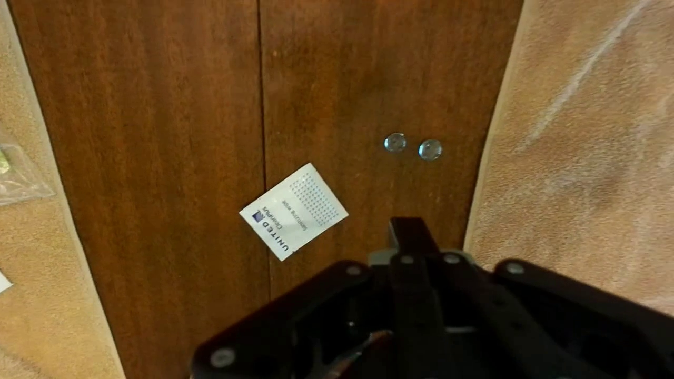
### Is point x=187, y=32 nearer than 0.2 meters to the camera or not? True or false?
false

### Checking: how far is point x=210, y=242 from my camera right now? (Unit: metres) Reply in plain English.
From the viewpoint of this photo, point x=210, y=242 is 0.361 meters away.

### Find the distance between the white wipe packet @ x=294, y=212 and point x=66, y=59. (Unit: metres) Reply in plain English.
Point x=66, y=59 lies at a distance from the white wipe packet @ x=294, y=212 of about 0.215 meters.

### Nearer to camera: point x=80, y=264, or point x=66, y=59? Reply in plain English.
Depth-wise, of point x=80, y=264 and point x=66, y=59, the nearer is point x=66, y=59.

### If you stretched a string from point x=210, y=242 straight to point x=299, y=135, how long would it be? (Unit: metres) Reply in plain English.
The distance from point x=210, y=242 to point x=299, y=135 is 0.131 meters.

### How far does the white wipe packet @ x=294, y=212 lie from the point of view of this shot? (Unit: metres) Reply in plain English.
The camera is separated from the white wipe packet @ x=294, y=212 by 0.357 meters.

